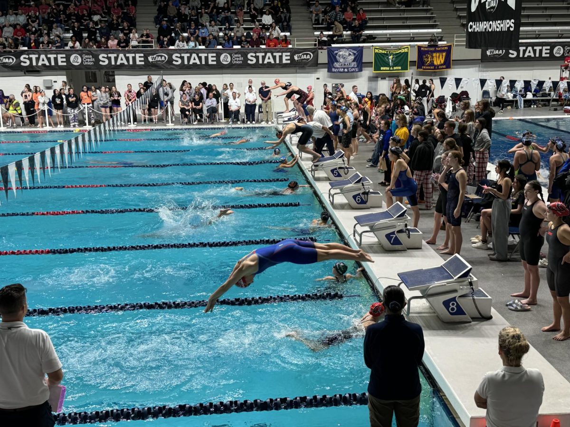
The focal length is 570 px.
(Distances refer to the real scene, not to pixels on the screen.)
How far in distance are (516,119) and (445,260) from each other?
15.0m

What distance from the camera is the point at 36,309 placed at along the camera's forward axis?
640 cm

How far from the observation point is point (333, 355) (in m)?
5.38

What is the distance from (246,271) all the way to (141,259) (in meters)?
3.35

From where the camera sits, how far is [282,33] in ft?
79.3

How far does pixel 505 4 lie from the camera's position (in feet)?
26.4

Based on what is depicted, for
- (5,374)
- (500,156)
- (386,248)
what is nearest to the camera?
(5,374)

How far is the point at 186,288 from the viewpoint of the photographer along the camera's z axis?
7129 mm

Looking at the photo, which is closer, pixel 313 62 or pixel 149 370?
pixel 149 370

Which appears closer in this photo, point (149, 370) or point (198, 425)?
point (198, 425)

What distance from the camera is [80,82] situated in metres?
27.2

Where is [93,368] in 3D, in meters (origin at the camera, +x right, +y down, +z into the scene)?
(-1.80, 1.46, 5.34)

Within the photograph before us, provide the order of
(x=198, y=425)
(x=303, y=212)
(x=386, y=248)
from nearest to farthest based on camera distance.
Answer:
(x=198, y=425) < (x=386, y=248) < (x=303, y=212)

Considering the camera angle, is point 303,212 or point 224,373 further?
point 303,212

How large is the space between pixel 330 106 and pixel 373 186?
10.7 ft

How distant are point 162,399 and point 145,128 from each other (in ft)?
54.1

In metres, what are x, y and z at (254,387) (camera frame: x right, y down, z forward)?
(-0.27, 1.53, 5.00)

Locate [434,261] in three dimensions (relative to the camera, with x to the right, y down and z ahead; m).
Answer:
(1.78, 0.57, 6.76)

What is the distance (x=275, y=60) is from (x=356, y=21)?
4.77m

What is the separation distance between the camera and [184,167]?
14258 mm

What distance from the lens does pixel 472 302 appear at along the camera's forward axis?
207 inches

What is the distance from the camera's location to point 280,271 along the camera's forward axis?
7.70 meters

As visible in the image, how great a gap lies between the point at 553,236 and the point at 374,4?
25239 mm
